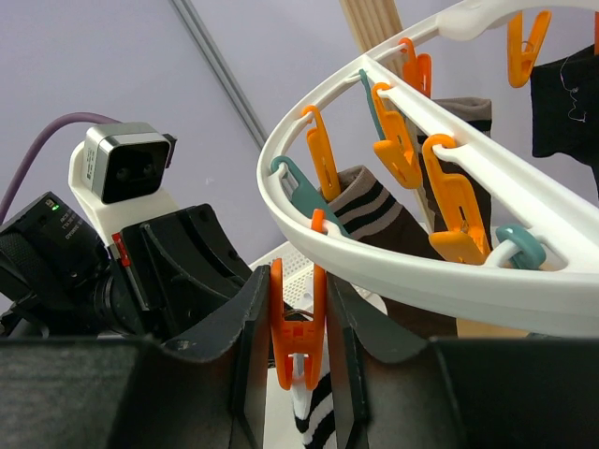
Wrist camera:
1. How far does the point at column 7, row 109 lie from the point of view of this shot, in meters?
about 0.631m
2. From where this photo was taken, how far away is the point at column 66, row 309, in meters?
about 0.267m
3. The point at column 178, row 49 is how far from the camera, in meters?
about 0.823m
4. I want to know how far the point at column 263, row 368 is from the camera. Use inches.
about 4.3in
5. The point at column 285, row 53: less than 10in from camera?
no
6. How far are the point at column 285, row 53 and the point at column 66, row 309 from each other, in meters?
about 0.655m
